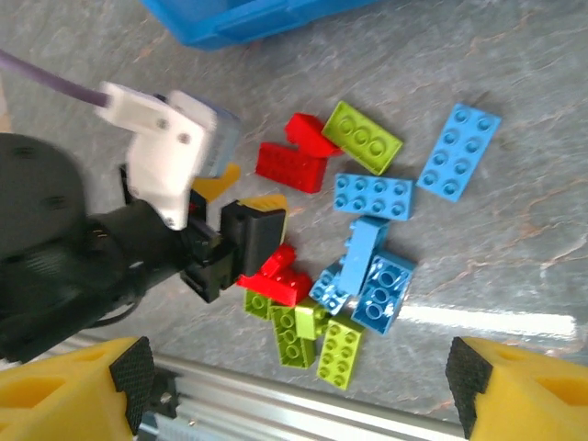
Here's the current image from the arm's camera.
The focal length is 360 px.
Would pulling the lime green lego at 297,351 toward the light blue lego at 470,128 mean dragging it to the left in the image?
no
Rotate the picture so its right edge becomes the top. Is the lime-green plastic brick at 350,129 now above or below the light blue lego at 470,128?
below
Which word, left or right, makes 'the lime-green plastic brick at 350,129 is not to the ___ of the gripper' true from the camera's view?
left
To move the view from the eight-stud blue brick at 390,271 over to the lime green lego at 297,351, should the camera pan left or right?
left
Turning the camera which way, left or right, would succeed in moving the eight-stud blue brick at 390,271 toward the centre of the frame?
right
